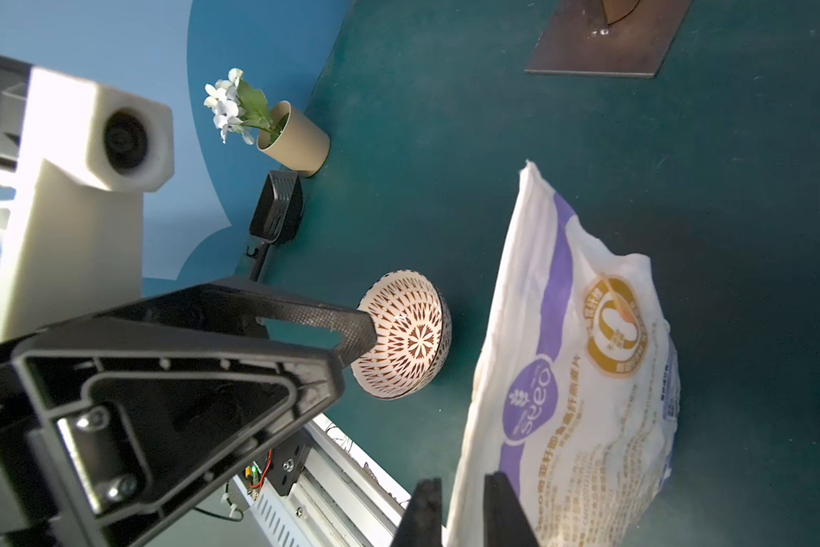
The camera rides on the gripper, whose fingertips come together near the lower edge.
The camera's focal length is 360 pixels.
Taken left-right from the claw, the breakfast bowl near x=404, y=341 is located 4.9 centimetres to the left.
The remaining forward travel before the fingers are even with the breakfast bowl near x=404, y=341 is 25.7 centimetres.
